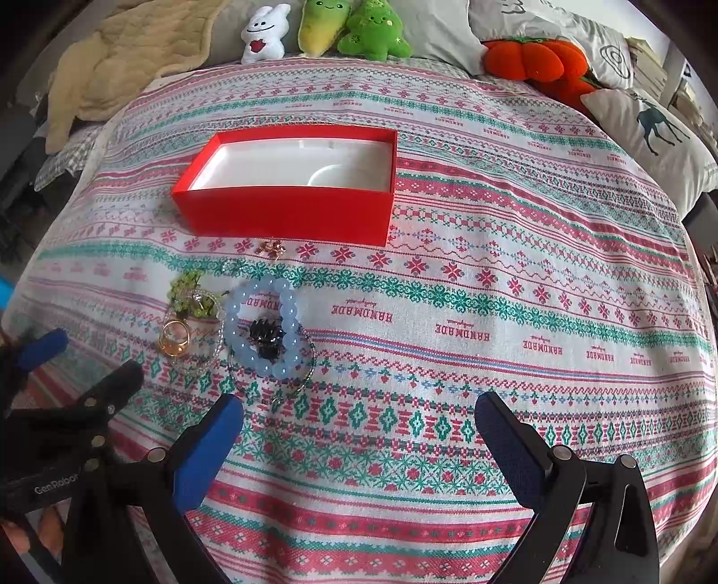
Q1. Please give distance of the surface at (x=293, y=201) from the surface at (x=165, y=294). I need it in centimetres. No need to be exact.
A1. 13

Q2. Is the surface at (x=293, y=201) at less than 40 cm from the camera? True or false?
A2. True.

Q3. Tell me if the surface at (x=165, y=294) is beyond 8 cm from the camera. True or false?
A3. True.

